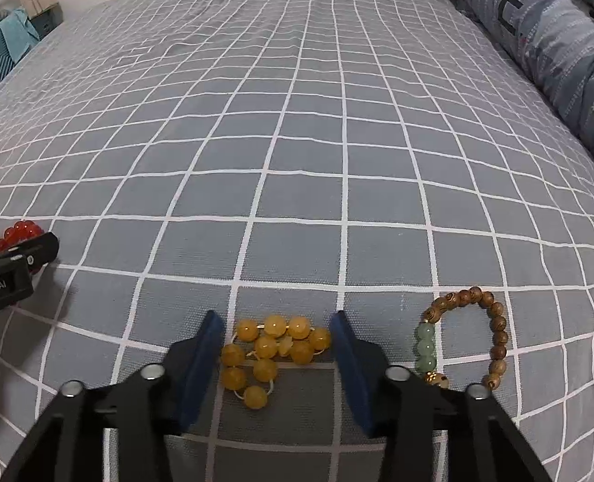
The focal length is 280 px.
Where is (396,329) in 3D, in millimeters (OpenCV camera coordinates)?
(46, 40, 119)

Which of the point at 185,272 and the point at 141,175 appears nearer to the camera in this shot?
the point at 185,272

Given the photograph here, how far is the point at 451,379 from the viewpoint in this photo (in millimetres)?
105

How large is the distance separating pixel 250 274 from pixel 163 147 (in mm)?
130

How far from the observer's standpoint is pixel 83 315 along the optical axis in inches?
4.49

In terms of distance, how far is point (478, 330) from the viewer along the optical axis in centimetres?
11.8

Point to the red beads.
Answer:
(19, 232)

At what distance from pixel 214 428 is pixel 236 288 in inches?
2.54

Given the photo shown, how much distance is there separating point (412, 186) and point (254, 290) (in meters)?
0.118

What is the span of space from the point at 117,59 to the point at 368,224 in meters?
0.487

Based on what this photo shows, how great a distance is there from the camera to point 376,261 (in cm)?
13.8

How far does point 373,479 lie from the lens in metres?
0.083

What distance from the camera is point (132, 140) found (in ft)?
0.646

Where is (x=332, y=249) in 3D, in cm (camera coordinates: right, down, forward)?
(1.8, 0.4, 14.2)

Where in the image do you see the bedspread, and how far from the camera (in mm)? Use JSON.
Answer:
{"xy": [294, 156], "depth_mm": 181}

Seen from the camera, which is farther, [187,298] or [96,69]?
[96,69]

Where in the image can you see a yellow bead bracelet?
(271, 352)

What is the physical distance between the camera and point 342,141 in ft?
0.634

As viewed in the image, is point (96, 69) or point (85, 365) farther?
point (96, 69)

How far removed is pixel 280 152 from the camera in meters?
0.184
